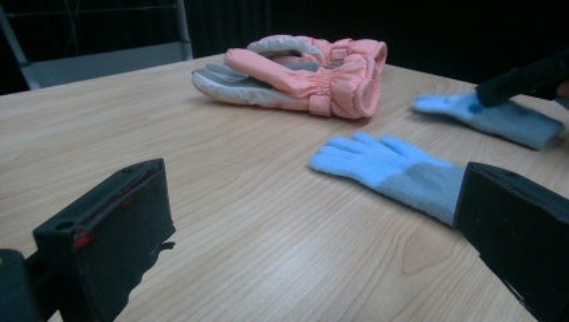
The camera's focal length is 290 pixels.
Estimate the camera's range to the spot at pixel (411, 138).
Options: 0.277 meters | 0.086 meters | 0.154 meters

0.277 meters

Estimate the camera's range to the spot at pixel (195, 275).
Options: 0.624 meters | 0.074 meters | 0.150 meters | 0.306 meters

0.150 meters

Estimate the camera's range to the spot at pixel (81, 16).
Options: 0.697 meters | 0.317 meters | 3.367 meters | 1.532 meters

1.532 meters

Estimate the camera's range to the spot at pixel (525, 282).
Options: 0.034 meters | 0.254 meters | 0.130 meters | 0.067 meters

0.067 meters

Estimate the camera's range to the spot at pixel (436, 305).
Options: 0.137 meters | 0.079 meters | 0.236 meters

0.137 meters

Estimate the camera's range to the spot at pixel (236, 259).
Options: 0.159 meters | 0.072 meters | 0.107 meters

0.159 meters

